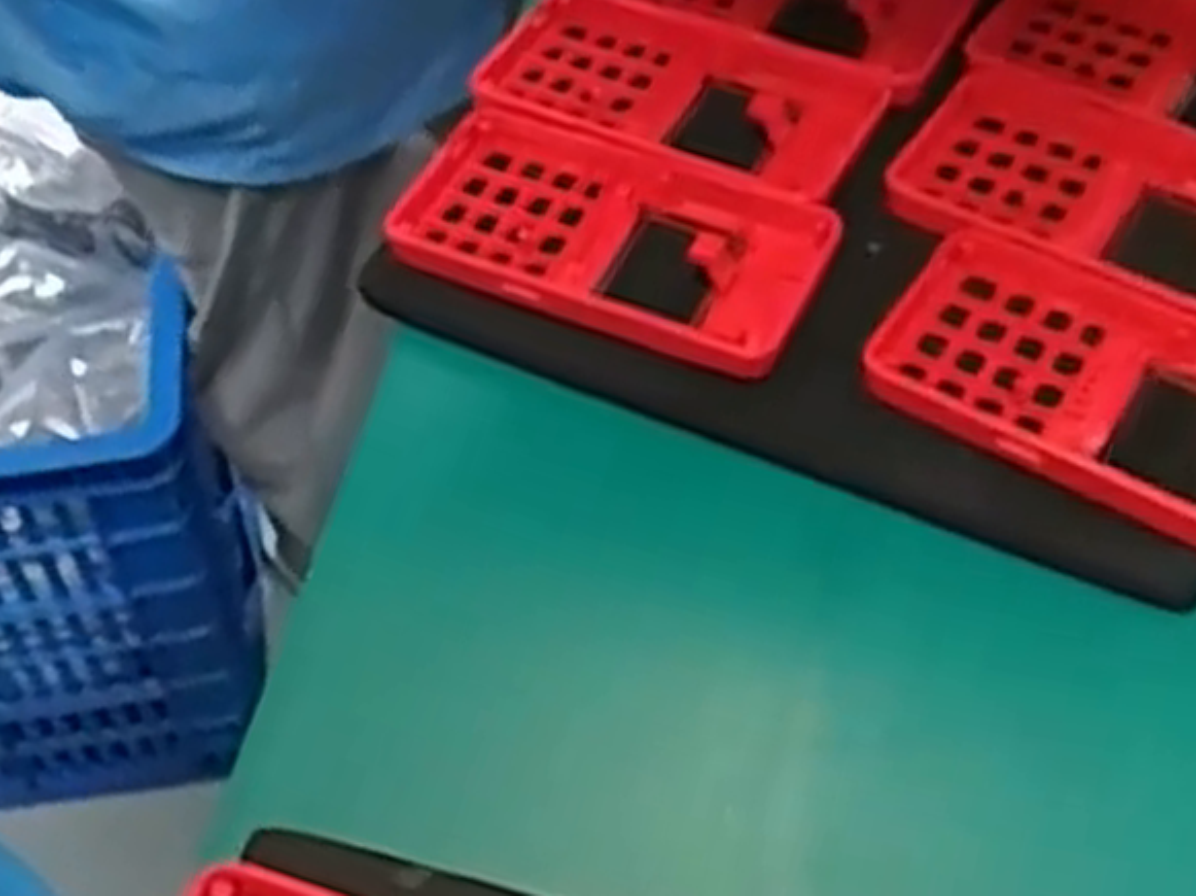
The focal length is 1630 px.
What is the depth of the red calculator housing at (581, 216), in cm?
47.2
